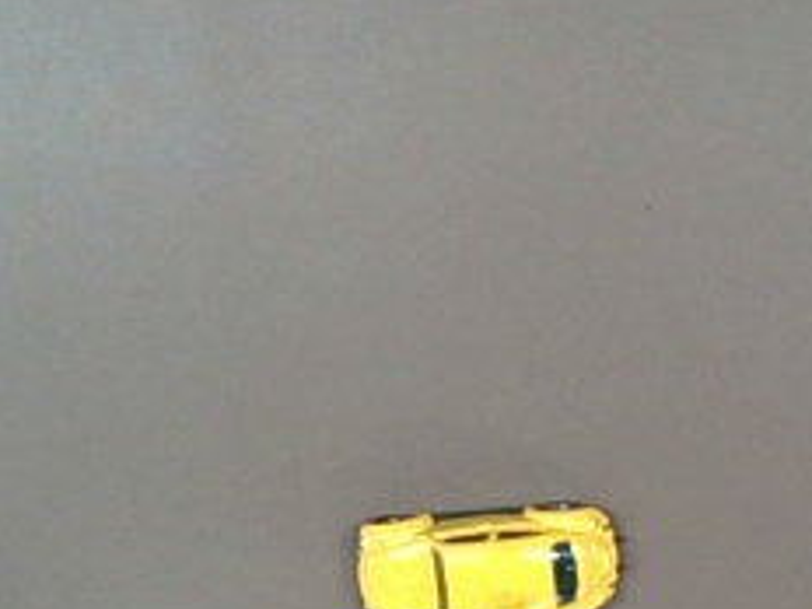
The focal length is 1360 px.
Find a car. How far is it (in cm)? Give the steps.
Location: (523, 565)
Opposite edges: (358, 576), (616, 557)
Size in the image = √((616 − 358)² + (576 − 557)²) = 259 px
Real size ≈ 10.4 cm
Distance from the camera = focal length × real size ÷ size in the image = 1360 × 10.4 ÷ 259 = 54.6 cm
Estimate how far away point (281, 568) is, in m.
0.57
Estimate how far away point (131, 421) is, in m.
0.56
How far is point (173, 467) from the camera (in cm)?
56.4
